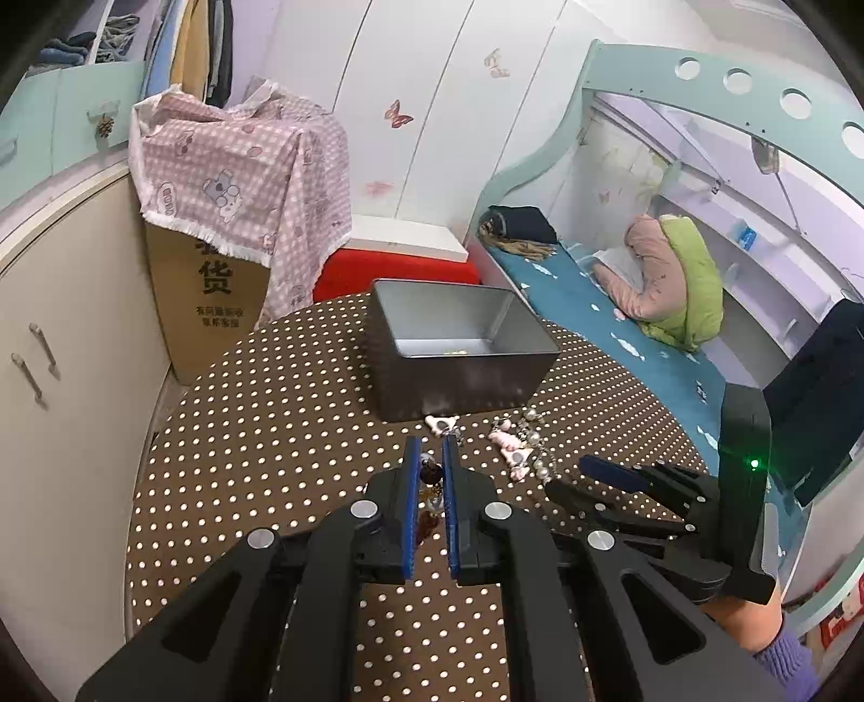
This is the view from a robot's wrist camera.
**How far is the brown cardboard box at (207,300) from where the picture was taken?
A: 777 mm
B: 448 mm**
A: 777 mm

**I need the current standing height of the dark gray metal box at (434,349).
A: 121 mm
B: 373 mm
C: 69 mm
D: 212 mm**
C: 69 mm

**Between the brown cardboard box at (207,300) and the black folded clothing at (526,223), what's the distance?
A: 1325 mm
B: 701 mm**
A: 1325 mm

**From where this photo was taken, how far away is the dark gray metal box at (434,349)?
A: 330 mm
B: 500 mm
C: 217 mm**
A: 330 mm

